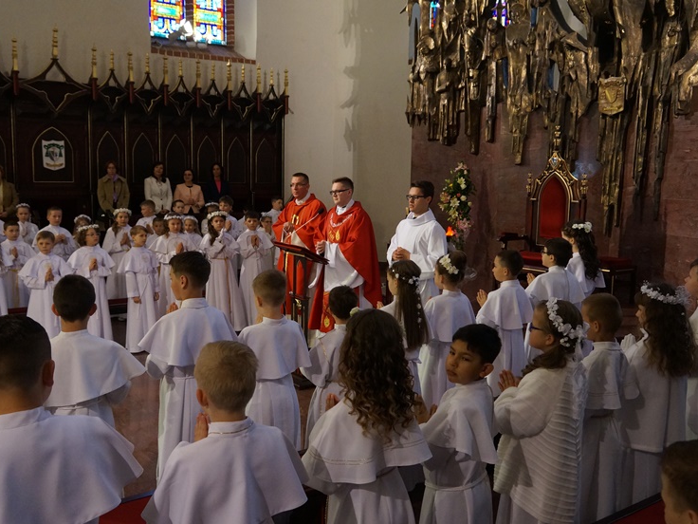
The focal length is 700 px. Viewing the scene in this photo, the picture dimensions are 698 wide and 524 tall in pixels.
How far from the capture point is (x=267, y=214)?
13.0 meters

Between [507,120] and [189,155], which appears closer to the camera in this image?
[507,120]

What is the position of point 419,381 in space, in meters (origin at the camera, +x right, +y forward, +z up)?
(0.59, 5.89, -0.99)

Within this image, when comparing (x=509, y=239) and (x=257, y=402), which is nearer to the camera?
(x=257, y=402)

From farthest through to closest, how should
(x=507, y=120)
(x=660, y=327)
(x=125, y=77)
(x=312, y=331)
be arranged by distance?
(x=125, y=77)
(x=507, y=120)
(x=312, y=331)
(x=660, y=327)

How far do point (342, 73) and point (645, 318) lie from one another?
14.0m

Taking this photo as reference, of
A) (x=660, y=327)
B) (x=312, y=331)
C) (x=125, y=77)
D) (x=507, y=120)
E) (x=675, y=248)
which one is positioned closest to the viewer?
(x=660, y=327)

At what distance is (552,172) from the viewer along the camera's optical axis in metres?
11.4

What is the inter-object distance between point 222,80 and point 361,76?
11.0 feet

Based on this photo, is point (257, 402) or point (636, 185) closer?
point (257, 402)

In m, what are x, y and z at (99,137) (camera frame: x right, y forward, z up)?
(-4.97, 13.77, 2.48)

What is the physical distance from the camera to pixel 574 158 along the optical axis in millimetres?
11274

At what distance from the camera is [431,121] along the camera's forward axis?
13644mm

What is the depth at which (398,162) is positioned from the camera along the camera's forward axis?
55.6 ft

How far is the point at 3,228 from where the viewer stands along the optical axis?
34.0 feet

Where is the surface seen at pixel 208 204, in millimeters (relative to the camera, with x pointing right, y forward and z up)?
(-2624, 12984, 1068)

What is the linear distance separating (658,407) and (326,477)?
7.31ft

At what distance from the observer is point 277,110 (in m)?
15.4

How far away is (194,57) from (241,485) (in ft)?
46.9

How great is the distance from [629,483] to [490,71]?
9383 millimetres

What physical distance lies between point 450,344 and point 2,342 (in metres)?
4.05

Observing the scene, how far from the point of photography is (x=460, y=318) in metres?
5.54

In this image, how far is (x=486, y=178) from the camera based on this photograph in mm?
12941
